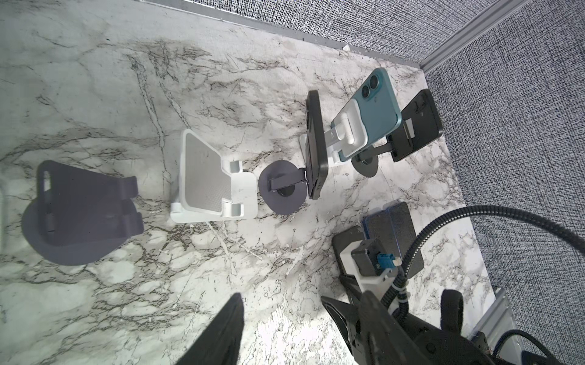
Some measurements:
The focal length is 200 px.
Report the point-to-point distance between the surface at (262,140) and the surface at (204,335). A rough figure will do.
About 30 centimetres
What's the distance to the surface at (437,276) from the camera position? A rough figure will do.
About 49 centimetres
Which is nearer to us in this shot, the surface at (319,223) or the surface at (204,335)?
The surface at (204,335)
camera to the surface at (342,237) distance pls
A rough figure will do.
About 37 centimetres
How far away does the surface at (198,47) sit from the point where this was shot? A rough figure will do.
About 32 centimetres
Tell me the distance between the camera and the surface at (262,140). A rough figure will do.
About 34 centimetres
